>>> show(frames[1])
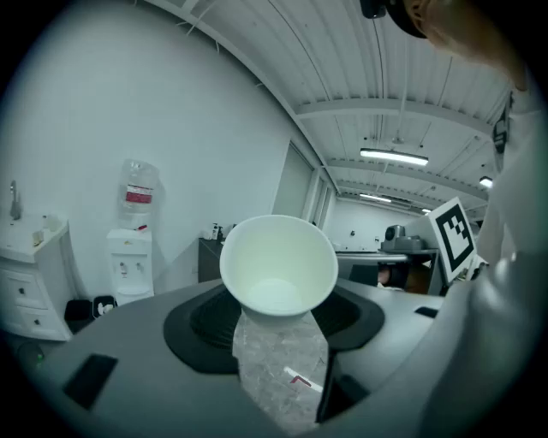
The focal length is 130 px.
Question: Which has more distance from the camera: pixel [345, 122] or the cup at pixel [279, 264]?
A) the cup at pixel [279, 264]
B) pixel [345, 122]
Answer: B

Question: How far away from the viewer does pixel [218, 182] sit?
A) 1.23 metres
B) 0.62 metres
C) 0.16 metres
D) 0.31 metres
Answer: A

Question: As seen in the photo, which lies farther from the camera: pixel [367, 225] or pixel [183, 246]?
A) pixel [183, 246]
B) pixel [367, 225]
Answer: B

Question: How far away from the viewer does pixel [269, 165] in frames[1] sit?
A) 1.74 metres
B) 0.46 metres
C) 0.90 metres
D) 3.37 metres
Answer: A

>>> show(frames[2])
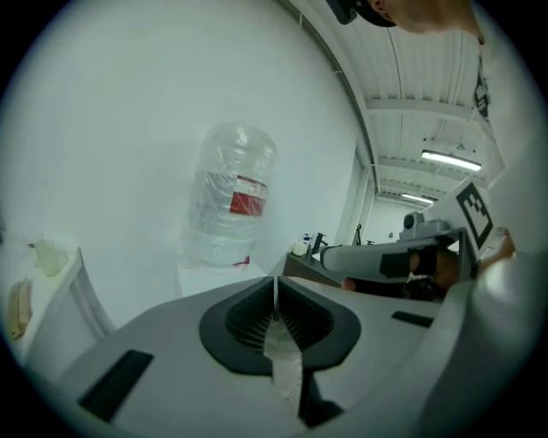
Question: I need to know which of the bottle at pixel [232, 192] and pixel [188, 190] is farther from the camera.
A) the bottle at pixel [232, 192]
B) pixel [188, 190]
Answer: B

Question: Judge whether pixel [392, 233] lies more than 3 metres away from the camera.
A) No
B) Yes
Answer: B

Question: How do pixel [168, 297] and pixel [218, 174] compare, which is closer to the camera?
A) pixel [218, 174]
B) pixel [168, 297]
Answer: A

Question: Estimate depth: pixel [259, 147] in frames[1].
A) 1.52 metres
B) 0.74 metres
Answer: A

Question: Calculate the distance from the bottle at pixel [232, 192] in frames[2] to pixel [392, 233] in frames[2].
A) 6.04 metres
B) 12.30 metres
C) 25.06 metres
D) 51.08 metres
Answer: A

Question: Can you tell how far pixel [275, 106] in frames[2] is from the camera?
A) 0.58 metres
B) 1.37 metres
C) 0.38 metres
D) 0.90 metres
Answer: A

